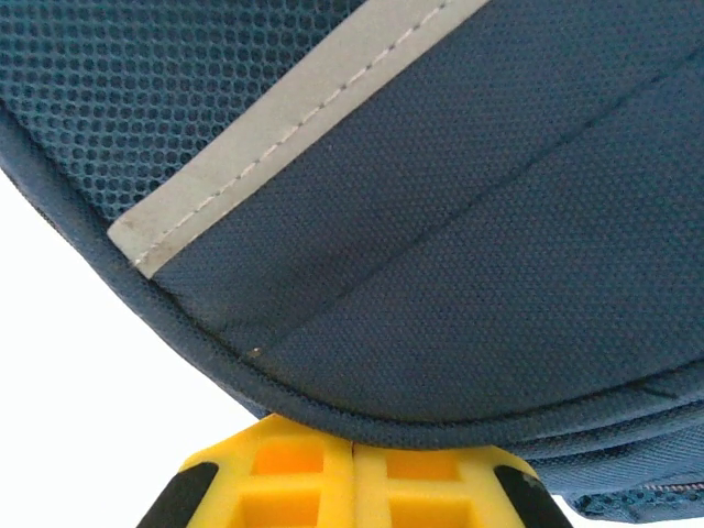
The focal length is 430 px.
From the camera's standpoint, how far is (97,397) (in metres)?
0.172

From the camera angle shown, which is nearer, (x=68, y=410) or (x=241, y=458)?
(x=241, y=458)

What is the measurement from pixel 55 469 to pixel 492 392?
0.191 meters

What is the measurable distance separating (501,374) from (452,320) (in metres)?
0.011

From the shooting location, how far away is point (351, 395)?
6.8 cm

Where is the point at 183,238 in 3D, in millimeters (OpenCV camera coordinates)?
(-25, -4, 64)

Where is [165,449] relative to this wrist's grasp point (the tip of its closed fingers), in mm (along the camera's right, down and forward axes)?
(-77, 42, 81)

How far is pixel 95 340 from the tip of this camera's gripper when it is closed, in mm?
127

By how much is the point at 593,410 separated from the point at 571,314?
0.049 feet

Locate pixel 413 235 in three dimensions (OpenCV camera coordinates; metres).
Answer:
(0.009, -0.004, 0.062)

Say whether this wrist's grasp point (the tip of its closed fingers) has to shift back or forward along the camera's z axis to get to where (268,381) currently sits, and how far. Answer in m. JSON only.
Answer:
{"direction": "back", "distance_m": 0.026}

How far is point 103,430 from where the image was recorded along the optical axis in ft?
0.570

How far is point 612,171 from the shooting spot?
0.057 m

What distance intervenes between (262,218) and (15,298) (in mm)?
159

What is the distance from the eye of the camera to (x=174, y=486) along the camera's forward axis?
5.8cm

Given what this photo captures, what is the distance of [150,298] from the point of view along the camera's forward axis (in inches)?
2.56

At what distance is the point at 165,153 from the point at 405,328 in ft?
0.140

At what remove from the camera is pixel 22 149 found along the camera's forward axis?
0.059 metres

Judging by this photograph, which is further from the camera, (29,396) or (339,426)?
(29,396)

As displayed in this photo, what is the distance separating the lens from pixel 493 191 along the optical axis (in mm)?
59

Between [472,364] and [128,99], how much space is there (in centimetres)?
6.3

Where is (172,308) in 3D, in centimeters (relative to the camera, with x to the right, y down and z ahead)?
(-2.7, 0.7, 6.6)

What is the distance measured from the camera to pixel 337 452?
0.067 metres

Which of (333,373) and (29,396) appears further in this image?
(29,396)

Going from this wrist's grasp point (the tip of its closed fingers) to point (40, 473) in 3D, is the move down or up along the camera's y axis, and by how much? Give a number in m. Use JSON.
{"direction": "down", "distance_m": 0.052}
